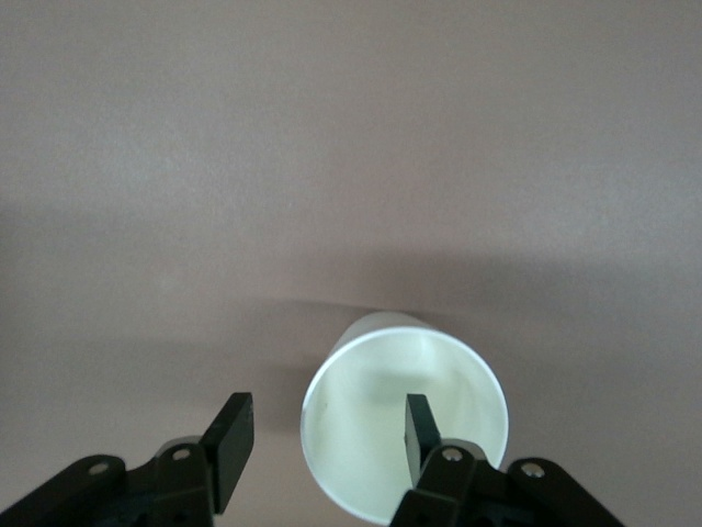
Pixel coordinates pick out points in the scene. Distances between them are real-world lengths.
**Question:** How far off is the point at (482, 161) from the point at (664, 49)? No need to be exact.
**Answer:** 11 centimetres

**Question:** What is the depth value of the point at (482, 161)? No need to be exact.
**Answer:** 23 centimetres

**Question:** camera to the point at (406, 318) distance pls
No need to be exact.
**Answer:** 21 centimetres

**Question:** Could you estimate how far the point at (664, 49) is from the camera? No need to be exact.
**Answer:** 23 centimetres

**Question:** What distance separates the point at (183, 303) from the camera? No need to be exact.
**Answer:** 23 centimetres

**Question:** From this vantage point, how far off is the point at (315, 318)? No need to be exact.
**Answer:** 24 centimetres

